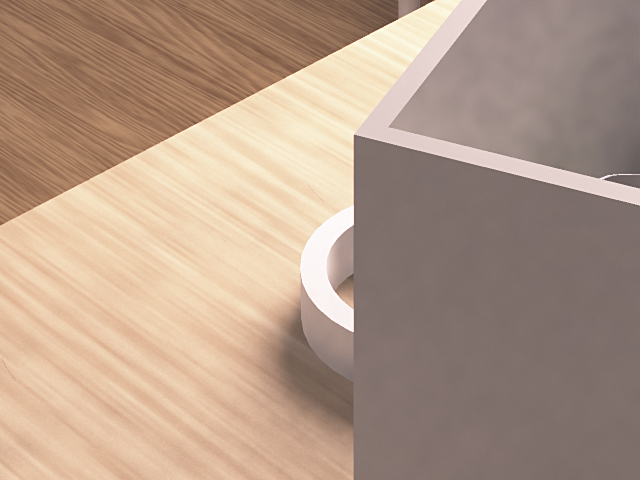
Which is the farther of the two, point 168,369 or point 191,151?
point 191,151

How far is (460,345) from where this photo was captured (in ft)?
1.412

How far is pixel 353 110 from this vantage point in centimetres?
81.8

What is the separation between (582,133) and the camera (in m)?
0.588

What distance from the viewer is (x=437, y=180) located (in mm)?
405

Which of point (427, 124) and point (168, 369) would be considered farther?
point (168, 369)

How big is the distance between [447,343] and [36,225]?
353 millimetres

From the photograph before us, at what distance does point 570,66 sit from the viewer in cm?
55.1

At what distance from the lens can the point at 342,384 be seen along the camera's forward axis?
67.1 centimetres

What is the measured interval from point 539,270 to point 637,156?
0.284 meters

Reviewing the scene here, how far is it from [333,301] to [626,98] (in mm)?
130

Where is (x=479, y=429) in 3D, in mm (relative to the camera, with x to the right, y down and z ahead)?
(39, 46, 443)

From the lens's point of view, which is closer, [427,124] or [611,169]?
[427,124]

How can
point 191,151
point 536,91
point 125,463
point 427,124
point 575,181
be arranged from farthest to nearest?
point 191,151, point 125,463, point 536,91, point 427,124, point 575,181

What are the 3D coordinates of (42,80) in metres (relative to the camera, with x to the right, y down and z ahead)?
(-0.387, -0.223, 2.542)

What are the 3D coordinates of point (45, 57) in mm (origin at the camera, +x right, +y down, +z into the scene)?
(-391, -260, 2591)

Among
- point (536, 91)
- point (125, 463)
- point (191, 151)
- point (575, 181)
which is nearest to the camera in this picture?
point (575, 181)

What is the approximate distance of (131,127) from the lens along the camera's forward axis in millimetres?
2445

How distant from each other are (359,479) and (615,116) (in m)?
0.208

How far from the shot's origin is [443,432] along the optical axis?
1.474ft

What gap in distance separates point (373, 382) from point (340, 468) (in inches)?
7.54

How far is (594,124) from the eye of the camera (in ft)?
1.971

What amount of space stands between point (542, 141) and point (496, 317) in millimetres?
133
